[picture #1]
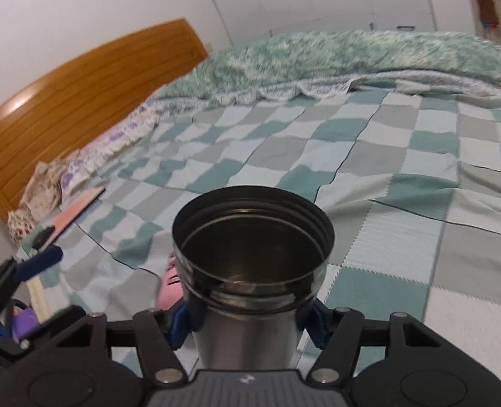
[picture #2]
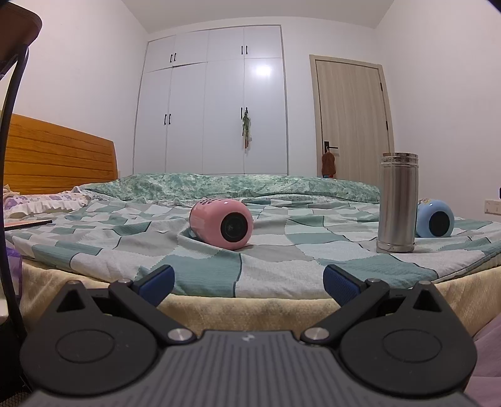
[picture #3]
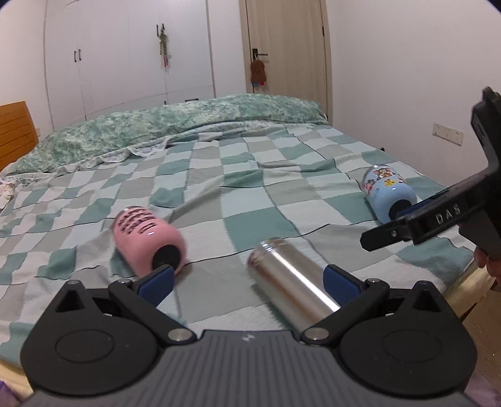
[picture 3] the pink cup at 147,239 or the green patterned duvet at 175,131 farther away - the green patterned duvet
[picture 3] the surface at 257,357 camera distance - 2.1 inches
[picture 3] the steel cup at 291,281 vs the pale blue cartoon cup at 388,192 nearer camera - the steel cup
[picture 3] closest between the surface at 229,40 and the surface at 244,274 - the surface at 244,274
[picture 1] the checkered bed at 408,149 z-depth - 15.5 inches
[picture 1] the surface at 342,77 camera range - 27.5 inches
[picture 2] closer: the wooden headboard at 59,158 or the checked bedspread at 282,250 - the checked bedspread
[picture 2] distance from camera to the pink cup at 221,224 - 13.1 inches
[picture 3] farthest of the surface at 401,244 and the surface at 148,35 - the surface at 148,35
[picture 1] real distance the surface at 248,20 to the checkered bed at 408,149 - 81.4 inches
